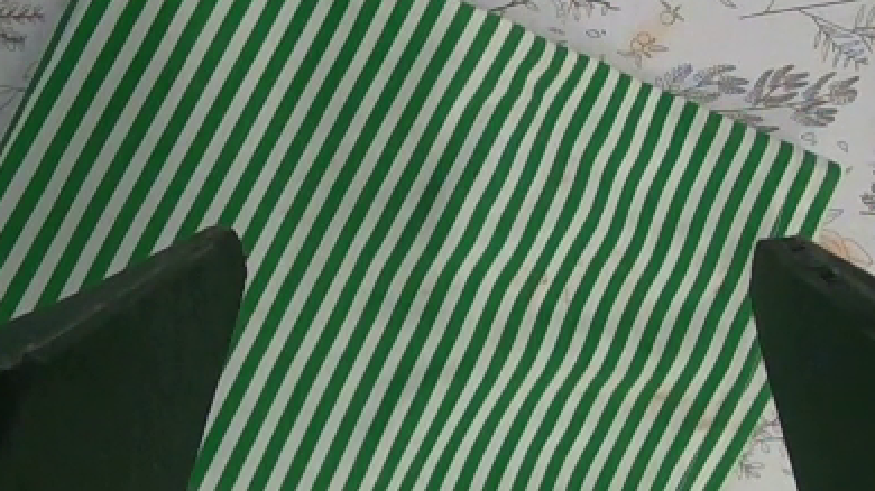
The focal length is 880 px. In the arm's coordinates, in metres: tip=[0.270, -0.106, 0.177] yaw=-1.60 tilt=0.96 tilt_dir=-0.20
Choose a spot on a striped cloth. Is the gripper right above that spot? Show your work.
Striped cloth: pixel (492, 384)
Where the gripper would land: (397, 224)
Gap right in the image ≈ 0.034 m
Gap up in the image ≈ -0.057 m
Image right, in the arm's axes = (cos(yaw), sin(yaw)) = (cos(-1.60), sin(-1.60)) = (-0.029, -1.000)
Image up, in the arm's axes = (-sin(yaw), cos(yaw)) = (1.000, -0.029)
Move = gap right × image right + gap up × image up = 0.034 × (-0.029, -1.000) + (-0.057) × (1.000, -0.029) = (-0.058, -0.032) m
Target = tip + move = (0.270, -0.106) + (-0.058, -0.032) = (0.212, -0.138) m
Distance to move = √((-0.058)² + (-0.032)²) = 0.066 m
Lined up (within 0.02 m)? 0.066 ≥ 0.02, so no
